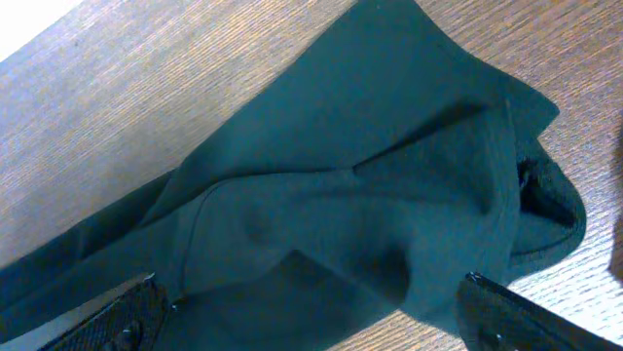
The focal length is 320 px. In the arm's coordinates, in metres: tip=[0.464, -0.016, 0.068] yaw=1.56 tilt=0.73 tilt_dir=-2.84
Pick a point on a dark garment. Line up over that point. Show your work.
Dark garment: pixel (375, 185)
Going straight down, the gripper lands at: (344, 277)
Error right in the image ~ 0.017 m
Error up in the image ~ 0.046 m
Image right, in the arm's axes = (cos(yaw), sin(yaw)) = (cos(1.56), sin(1.56)) = (0.011, 1.000)
Image up, in the arm's axes = (-sin(yaw), cos(yaw)) = (-1.000, 0.011)
Move = error right * image right + error up * image up = 0.017 * (0.011, 1.000) + 0.046 * (-1.000, 0.011) = (-0.046, 0.018) m
New position = tip + move = (0.464, -0.016) + (-0.046, 0.018) = (0.418, 0.002) m
Distance to move = sqrt((-0.046)**2 + 0.018**2) = 0.049 m
Lined up before the move (within 0.02 m)? 0.049 >= 0.02, so no
